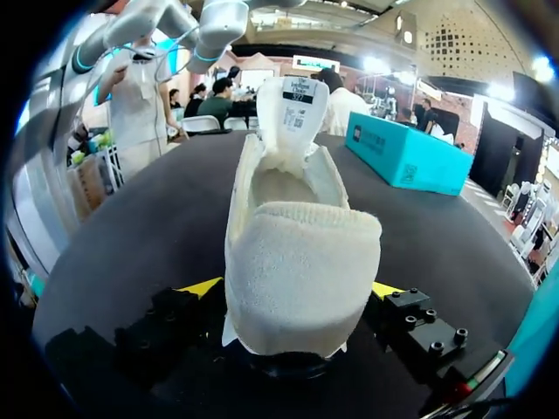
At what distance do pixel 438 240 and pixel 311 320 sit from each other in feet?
0.95

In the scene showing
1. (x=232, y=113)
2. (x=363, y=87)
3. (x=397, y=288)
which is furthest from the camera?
(x=363, y=87)

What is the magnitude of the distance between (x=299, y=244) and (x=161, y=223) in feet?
0.81

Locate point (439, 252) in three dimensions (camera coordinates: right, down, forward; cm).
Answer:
(21.8, 5.6, 20.3)

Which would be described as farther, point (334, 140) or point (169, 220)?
point (334, 140)

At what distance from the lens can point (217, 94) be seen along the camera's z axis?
4.807 feet

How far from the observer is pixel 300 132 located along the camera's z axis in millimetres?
170

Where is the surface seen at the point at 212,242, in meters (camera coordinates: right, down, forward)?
(-0.091, 0.032, 0.197)

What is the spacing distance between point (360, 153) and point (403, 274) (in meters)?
0.45

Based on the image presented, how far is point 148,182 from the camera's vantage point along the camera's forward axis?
1.021 feet

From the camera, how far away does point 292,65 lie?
4481 mm

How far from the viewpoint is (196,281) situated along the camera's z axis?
0.497 ft

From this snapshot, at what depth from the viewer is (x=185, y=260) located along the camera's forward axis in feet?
0.56

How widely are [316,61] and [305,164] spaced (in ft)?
21.36

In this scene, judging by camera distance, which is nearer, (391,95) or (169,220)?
(169,220)

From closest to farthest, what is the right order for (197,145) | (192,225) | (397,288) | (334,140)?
(397,288) → (192,225) → (197,145) → (334,140)

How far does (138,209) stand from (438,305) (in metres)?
0.45

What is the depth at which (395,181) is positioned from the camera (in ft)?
1.19

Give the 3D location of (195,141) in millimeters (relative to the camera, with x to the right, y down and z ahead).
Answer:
(-377, -285, 608)

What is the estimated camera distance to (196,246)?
188 mm

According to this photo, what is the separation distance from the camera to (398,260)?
0.19m

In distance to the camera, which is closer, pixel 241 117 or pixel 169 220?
pixel 169 220

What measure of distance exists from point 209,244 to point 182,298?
137mm
